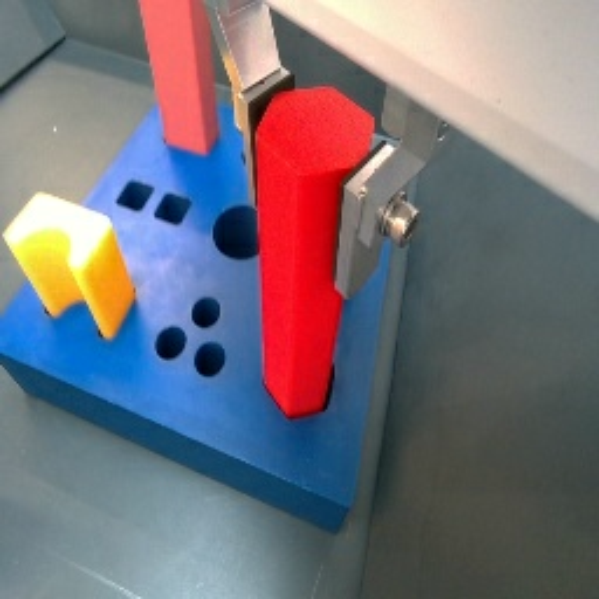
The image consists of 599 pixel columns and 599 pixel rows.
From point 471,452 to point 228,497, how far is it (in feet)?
0.477

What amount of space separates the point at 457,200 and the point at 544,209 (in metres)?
0.080

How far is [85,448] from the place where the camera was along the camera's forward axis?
9.44 inches

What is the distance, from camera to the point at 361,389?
215 mm

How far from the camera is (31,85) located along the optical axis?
0.427 m

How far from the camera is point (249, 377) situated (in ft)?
0.703

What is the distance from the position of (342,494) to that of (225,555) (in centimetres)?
8.1

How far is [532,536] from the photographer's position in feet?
0.513

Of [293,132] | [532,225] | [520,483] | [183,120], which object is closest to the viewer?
[293,132]

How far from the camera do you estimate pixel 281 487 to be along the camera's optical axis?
200 mm

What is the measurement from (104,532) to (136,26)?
43.0 centimetres

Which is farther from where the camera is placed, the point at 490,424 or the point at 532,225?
the point at 532,225

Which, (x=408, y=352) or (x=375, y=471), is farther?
(x=408, y=352)

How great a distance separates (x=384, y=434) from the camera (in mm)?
245

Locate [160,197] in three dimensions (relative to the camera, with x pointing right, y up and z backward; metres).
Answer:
(-0.102, 0.059, -0.280)

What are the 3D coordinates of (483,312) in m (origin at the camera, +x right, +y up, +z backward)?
(0.123, -0.006, -0.235)

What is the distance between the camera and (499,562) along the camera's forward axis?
16.0cm

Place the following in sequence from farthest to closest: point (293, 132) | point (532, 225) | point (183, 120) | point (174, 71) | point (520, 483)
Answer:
point (183, 120) → point (174, 71) → point (532, 225) → point (520, 483) → point (293, 132)

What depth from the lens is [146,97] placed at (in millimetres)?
429

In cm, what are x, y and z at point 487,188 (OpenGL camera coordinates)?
(15.6, 6.7, -29.0)

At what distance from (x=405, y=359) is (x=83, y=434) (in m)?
0.228

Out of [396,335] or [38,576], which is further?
[396,335]

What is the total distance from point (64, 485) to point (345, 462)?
17.7 cm
